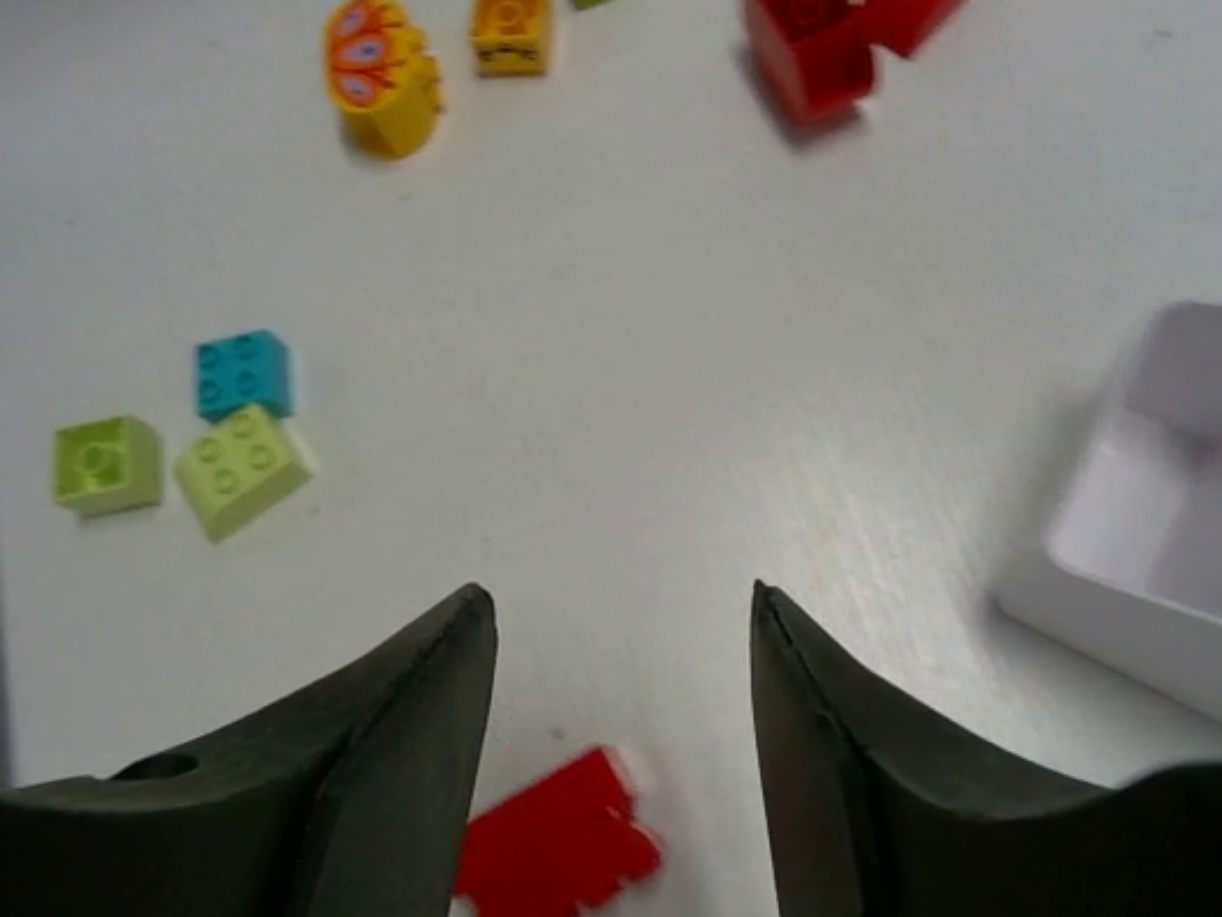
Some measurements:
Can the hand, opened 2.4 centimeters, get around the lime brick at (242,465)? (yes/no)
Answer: No.
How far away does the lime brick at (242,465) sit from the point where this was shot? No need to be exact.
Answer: Approx. 34 centimeters.
